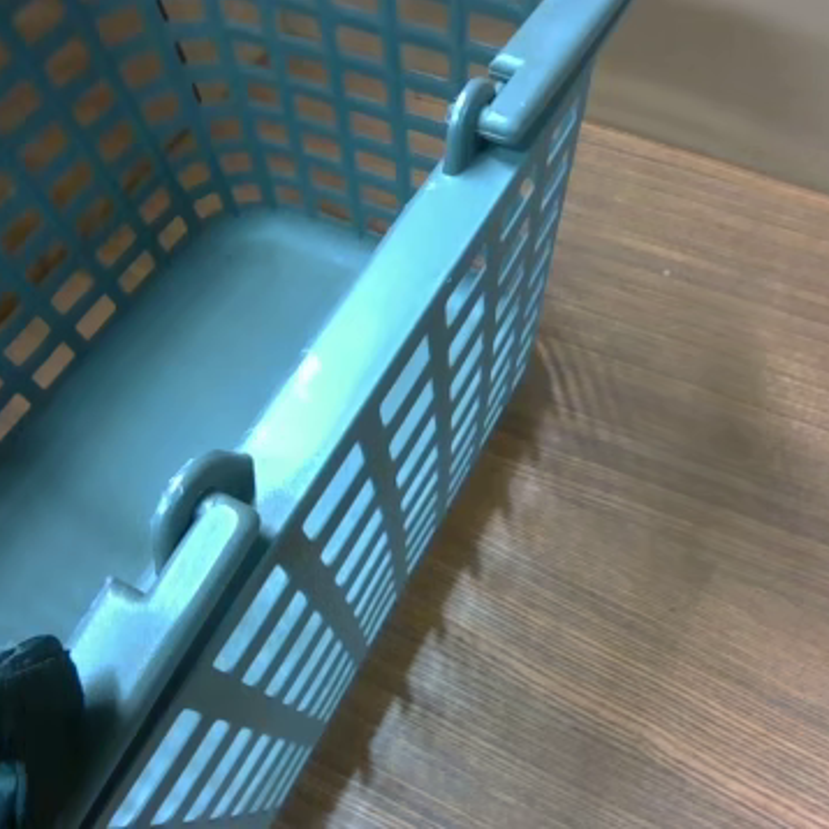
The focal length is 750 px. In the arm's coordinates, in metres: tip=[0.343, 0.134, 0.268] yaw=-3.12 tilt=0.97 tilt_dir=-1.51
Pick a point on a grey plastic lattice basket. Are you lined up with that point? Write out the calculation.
Grey plastic lattice basket: pixel (24, 158)
Where the gripper would land if it went straight down: (507, 790)
Error right in the picture ≈ -0.218 m
Error up in the picture ≈ 0.258 m
Picture right, in the arm's axes = (cos(yaw), sin(yaw)) = (cos(-3.12), sin(-3.12)) = (-1.000, -0.022)
Picture up, in the arm's axes = (-sin(yaw), cos(yaw)) = (0.022, -1.000)
Move = error right × picture right + error up × picture up = -0.218 × (-1.000, -0.022) + 0.258 × (0.022, -1.000) = (0.224, -0.253) m
Target = tip + move = (0.343, 0.134) + (0.224, -0.253) = (0.567, -0.119) m
Length of the move = √(0.224² + (-0.253)²) = 0.338 m
Lined up (within 0.02 m)? 0.338 ≥ 0.02, so no
